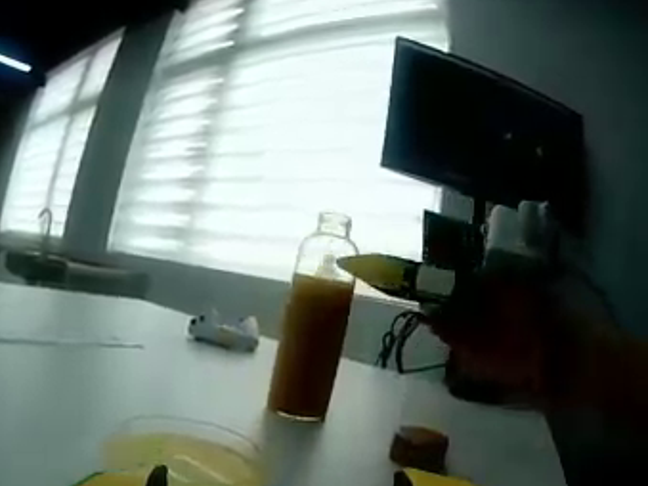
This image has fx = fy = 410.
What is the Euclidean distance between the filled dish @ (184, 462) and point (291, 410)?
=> ~18.0 centimetres
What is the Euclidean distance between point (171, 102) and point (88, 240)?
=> ~107.5 centimetres
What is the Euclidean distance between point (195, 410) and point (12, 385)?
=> ~17.8 centimetres
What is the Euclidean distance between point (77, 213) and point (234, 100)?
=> ~152.5 centimetres
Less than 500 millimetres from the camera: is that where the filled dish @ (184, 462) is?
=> yes
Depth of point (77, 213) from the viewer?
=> ~256.8 centimetres
